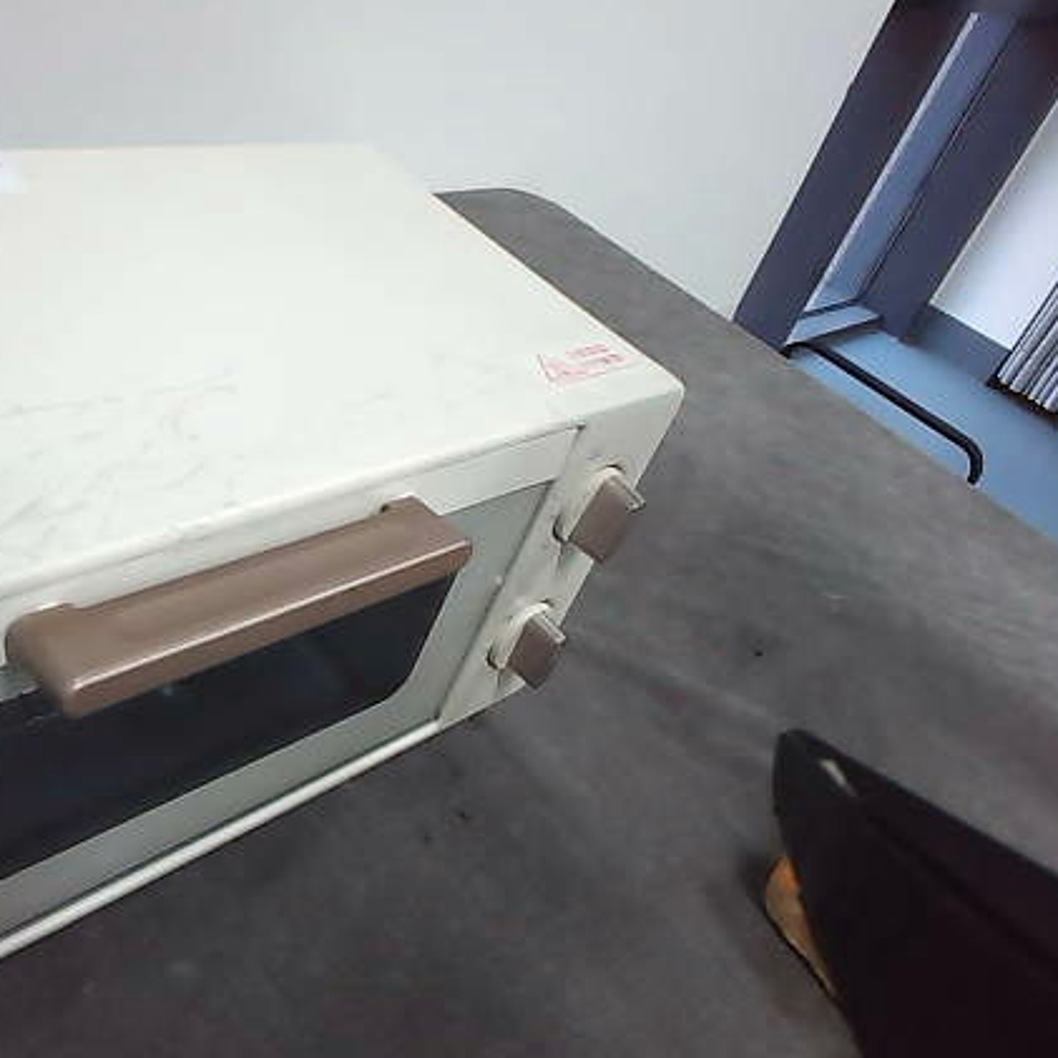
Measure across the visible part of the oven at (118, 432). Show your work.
Actual size ~ 28.5 cm
Edges: (111, 148), (131, 889)
Apparent size = sqrt((131 - 111)**2 + (889 - 148)**2) = 741 px
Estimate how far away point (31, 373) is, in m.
0.326
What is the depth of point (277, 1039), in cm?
41.2
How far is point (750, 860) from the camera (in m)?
0.546
